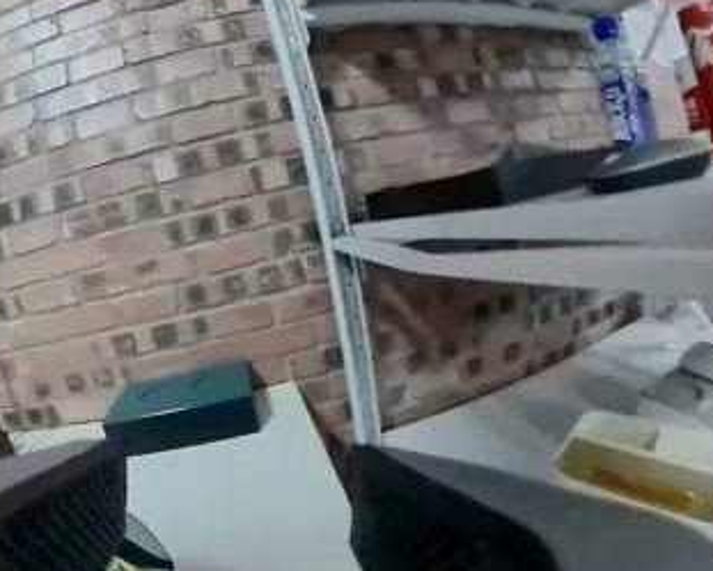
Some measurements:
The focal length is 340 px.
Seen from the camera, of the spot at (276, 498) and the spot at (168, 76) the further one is the spot at (168, 76).
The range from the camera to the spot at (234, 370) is 56.8 centimeters.
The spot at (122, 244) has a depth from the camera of 50.9 centimeters.
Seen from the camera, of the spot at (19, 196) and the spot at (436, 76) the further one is the spot at (436, 76).
